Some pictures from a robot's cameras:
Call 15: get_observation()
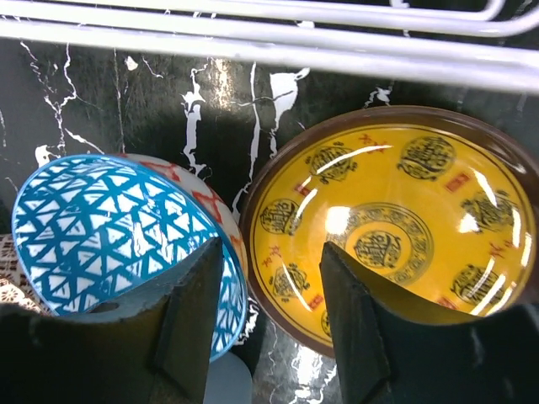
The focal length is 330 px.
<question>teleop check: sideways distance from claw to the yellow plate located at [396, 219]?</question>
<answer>right 6.4 cm</answer>
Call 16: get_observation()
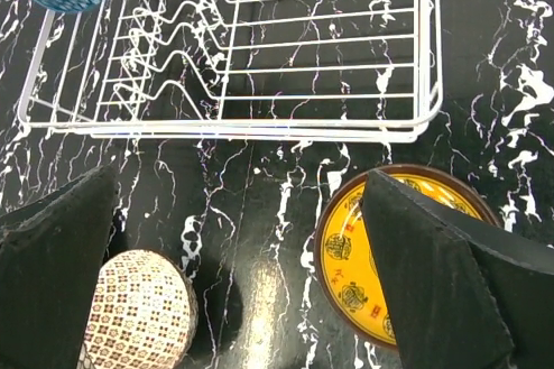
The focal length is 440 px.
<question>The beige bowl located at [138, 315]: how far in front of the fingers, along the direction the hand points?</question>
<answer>3.6 cm</answer>
